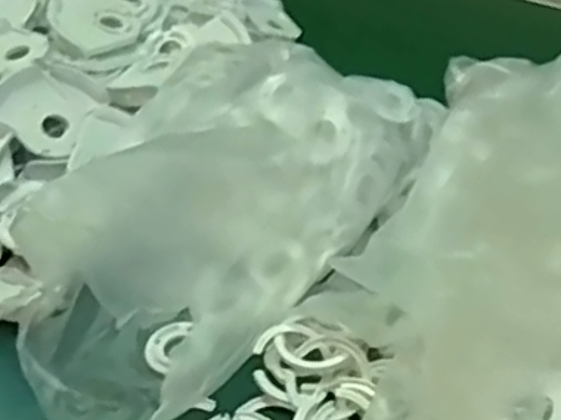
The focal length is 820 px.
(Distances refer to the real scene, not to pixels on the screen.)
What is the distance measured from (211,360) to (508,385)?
173 millimetres

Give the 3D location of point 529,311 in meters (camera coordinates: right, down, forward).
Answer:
(0.141, 0.058, 0.469)

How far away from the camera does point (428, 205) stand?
21.21 inches

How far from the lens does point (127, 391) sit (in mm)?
517

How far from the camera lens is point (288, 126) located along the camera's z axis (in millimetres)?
601

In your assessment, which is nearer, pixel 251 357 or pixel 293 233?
pixel 251 357

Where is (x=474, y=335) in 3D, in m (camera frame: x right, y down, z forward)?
(0.111, 0.072, 0.472)

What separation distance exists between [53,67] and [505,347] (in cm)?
44.7

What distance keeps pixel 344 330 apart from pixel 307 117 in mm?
162

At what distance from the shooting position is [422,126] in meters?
0.639

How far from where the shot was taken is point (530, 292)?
0.472 m

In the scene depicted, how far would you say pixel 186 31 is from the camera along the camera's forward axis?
798 mm

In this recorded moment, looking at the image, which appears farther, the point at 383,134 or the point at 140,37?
the point at 140,37

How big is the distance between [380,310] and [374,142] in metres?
0.139

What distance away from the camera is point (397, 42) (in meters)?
1.287

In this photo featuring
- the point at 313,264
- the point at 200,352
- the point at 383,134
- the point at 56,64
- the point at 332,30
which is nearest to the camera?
the point at 200,352

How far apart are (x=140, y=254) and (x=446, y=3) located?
833 mm

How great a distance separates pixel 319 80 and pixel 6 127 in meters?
0.245

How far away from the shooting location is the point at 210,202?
1.864 ft

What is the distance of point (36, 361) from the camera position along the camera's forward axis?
20.40 inches

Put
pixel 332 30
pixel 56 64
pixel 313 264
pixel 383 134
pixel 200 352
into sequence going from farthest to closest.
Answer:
pixel 332 30 > pixel 56 64 > pixel 383 134 > pixel 313 264 > pixel 200 352

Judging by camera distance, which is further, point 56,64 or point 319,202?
point 56,64

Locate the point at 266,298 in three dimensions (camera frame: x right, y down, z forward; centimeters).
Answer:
(-0.9, 5.8, 53.6)
